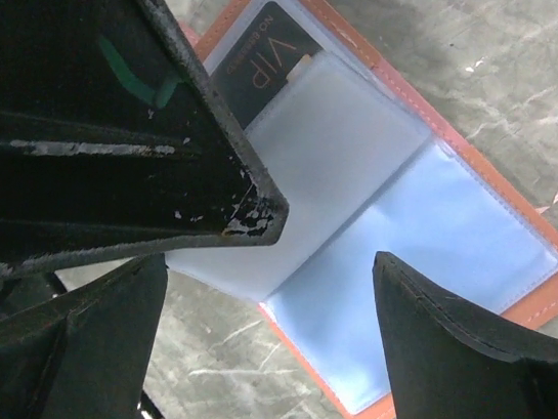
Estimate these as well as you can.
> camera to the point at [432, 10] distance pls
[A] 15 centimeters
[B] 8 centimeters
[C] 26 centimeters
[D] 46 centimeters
A
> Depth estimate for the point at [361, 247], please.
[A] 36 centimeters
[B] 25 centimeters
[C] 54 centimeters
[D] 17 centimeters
D
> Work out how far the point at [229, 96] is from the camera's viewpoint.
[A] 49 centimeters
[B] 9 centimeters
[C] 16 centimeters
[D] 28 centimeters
C
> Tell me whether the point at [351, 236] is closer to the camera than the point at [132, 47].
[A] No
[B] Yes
A
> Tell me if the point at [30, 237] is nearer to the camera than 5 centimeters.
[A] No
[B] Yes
A
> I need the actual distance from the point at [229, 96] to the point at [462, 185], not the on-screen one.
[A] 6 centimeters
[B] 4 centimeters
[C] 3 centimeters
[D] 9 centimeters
D
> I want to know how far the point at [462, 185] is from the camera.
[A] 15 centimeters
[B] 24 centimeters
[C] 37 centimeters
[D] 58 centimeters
A
